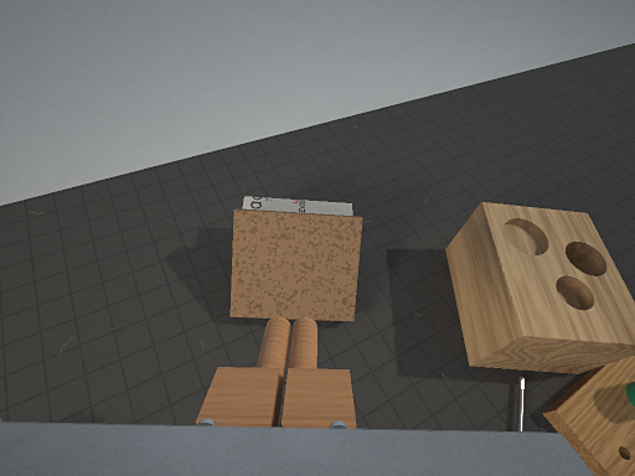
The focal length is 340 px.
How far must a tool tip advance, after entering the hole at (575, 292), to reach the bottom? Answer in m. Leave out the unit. 0.014
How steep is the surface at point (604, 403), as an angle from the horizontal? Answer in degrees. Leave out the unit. 0
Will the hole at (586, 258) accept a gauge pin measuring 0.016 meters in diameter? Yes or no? Yes.
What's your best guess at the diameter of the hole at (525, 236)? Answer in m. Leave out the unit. 0.038
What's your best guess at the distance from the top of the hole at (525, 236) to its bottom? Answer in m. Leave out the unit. 0.008
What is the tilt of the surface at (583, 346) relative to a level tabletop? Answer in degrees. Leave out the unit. 88
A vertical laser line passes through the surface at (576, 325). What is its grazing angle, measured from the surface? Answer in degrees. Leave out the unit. 90
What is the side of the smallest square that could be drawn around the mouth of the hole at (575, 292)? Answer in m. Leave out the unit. 0.029
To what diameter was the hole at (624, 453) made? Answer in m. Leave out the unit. 0.009
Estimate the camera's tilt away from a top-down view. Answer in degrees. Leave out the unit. 35
